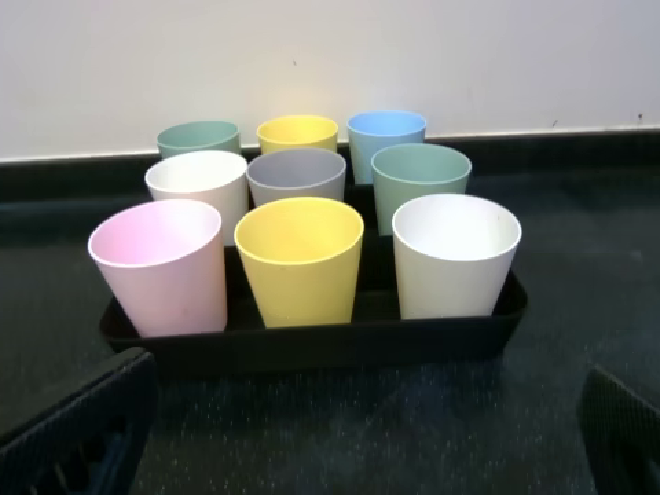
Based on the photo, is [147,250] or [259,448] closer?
[259,448]

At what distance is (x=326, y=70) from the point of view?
462mm

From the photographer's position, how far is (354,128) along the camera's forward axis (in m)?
0.44

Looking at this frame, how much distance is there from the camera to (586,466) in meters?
0.22

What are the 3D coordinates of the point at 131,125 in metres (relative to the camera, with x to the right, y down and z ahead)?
(-0.215, -0.132, 0.489)

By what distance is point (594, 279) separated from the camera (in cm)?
34.9

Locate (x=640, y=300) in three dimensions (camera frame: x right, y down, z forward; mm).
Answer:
(234, 40, 326)

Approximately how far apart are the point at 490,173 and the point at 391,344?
0.31 meters

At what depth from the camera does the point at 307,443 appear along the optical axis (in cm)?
24.3

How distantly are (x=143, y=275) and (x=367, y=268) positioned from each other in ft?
0.53

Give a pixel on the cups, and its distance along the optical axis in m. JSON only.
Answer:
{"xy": [300, 241], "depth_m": 0.307}

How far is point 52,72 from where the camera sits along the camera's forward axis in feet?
1.51

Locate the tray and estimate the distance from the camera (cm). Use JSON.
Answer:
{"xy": [314, 343], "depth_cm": 26.8}

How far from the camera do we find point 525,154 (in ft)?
1.63

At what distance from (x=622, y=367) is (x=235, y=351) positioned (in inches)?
9.52

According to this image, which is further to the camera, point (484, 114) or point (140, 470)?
point (484, 114)

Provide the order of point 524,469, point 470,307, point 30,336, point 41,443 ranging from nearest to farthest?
point 41,443 → point 524,469 → point 470,307 → point 30,336

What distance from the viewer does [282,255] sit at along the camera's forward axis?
0.31 meters

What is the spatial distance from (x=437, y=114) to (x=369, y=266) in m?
0.24
